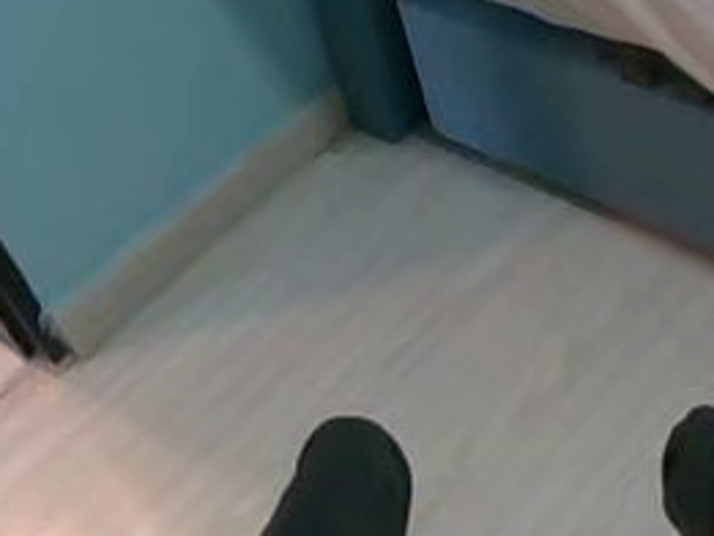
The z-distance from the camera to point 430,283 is 116 cm.
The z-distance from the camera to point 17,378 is 122 cm.
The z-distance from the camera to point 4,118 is 103 cm.
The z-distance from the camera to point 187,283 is 125 cm.
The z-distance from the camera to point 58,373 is 121 cm.
